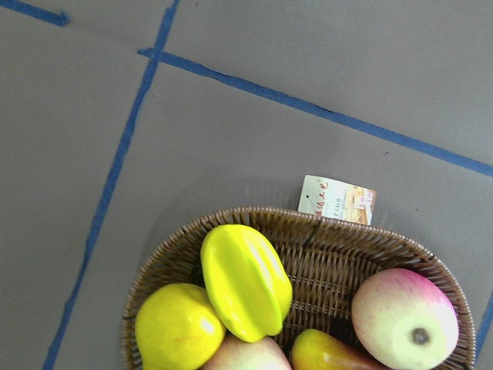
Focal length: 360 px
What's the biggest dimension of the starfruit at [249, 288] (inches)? 4.0 inches
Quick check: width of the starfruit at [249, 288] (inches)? 2.5 inches
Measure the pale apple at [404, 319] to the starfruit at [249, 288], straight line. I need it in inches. 4.9 inches
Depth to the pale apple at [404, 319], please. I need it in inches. 11.0 inches
